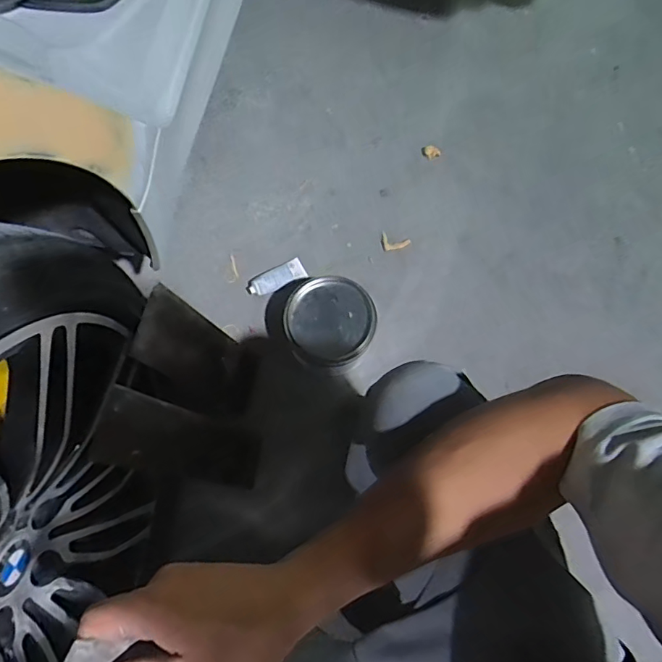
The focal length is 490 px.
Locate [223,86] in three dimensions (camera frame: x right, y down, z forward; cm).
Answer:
(-22.0, -50.0, 100.8)

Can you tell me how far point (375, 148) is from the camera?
3.242 ft

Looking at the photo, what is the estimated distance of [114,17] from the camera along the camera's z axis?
0.581 m

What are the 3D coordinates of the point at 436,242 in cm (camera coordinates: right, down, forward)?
(19.8, -16.7, 92.7)

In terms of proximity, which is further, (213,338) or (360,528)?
(213,338)

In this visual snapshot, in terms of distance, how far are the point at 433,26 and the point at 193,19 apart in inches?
20.48

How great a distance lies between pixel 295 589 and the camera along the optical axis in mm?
293

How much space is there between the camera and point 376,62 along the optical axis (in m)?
0.989

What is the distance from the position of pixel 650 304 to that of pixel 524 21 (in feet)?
1.935

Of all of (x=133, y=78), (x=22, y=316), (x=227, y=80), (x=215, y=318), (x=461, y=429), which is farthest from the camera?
(x=227, y=80)

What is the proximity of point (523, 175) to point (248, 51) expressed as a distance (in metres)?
0.616

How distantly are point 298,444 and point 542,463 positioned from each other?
659 millimetres

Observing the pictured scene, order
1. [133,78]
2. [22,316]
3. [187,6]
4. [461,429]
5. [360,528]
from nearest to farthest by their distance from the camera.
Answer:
[360,528] → [461,429] → [22,316] → [133,78] → [187,6]

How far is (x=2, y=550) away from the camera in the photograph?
0.471 m

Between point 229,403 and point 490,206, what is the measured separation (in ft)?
1.982

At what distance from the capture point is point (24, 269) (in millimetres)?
392

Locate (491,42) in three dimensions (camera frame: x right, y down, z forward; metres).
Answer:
(0.311, -0.560, 0.955)

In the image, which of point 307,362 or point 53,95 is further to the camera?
point 307,362

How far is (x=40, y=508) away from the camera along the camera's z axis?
1.736 feet

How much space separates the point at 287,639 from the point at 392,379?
0.206 metres

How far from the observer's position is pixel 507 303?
34.94 inches

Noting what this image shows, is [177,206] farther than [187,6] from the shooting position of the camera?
Yes

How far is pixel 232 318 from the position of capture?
0.892 m
